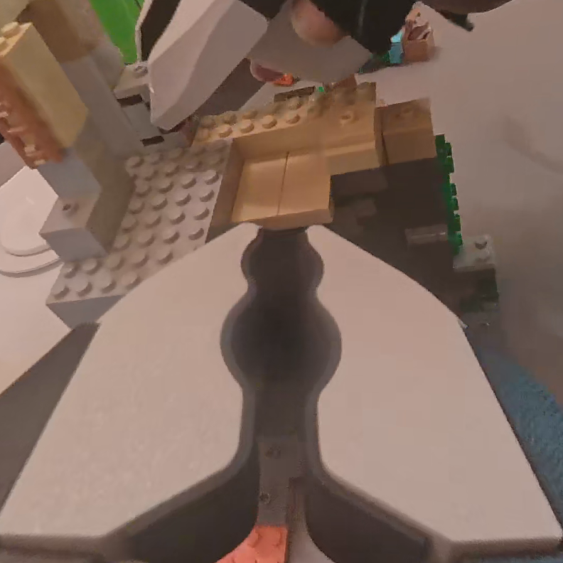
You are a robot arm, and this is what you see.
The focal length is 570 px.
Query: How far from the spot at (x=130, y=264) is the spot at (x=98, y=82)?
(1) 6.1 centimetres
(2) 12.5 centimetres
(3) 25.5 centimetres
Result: (1)
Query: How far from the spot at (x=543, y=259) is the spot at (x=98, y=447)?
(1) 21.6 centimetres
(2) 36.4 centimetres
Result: (1)
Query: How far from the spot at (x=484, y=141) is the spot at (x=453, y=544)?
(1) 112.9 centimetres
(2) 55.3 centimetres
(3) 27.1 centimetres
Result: (3)
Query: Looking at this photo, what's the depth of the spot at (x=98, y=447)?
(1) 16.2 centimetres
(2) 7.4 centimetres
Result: (2)
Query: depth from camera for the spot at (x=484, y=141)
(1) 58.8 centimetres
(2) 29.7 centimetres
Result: (2)
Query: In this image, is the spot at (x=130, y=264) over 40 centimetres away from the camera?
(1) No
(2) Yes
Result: (1)
